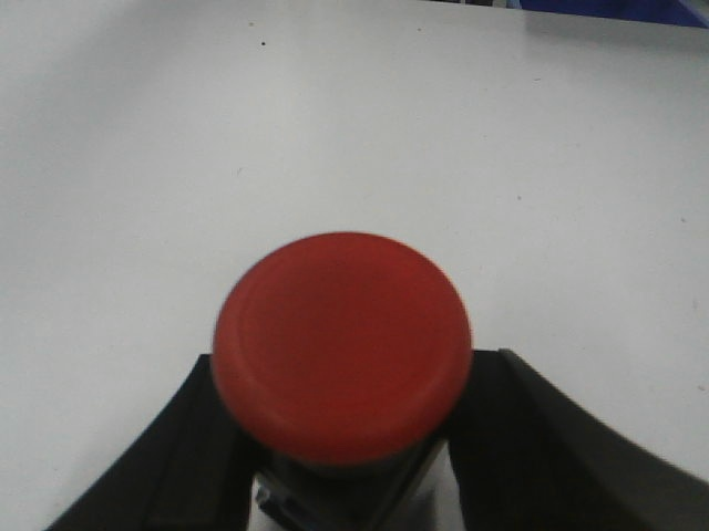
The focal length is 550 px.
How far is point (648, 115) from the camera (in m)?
0.227
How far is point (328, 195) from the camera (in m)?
0.197
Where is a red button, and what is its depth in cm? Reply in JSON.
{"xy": [343, 343], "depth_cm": 8.0}
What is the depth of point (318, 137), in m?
0.218
